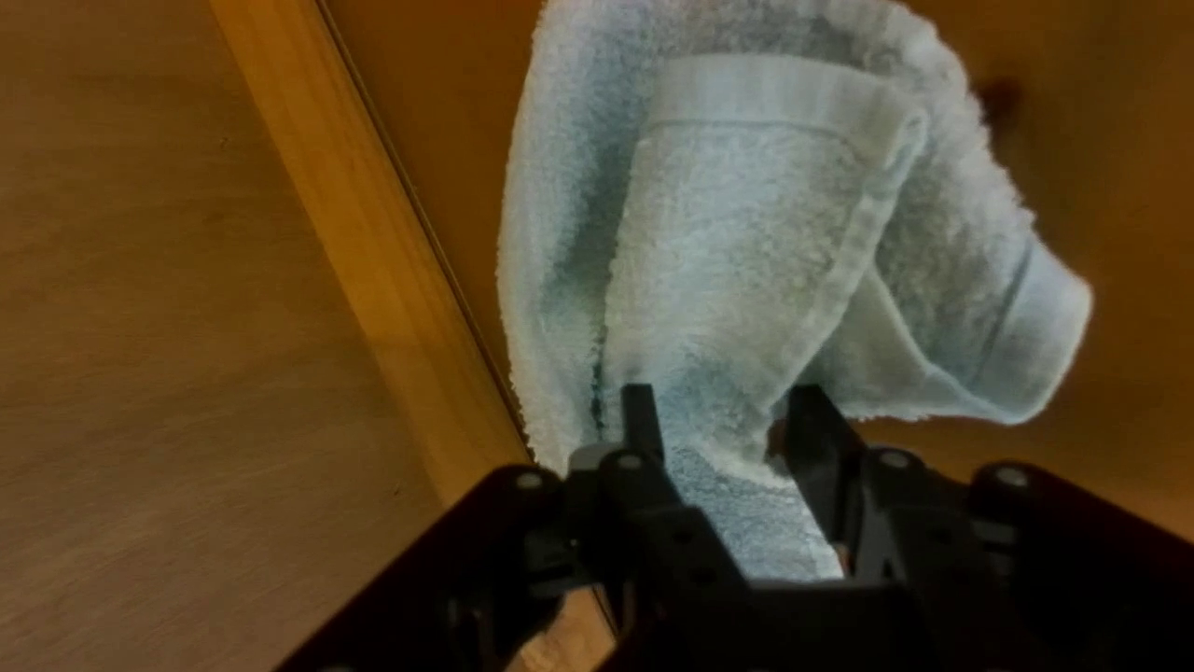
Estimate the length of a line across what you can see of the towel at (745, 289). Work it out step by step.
Actual size ~ 12.3 cm
Edges: (499, 289), (1088, 289)
Size in pixels = 1088 - 499 = 589 px
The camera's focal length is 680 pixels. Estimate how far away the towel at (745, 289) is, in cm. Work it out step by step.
Depth = focal length * actual size / size in pixels = 680 * 12.3 / 589 = 14.2 cm
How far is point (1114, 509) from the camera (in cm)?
11.0
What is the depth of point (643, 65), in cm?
15.8
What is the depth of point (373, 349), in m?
0.260
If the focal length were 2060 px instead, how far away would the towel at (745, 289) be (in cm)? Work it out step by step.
Depth = focal length * actual size / size in pixels = 2060 * 12.3 / 589 = 43.0 cm
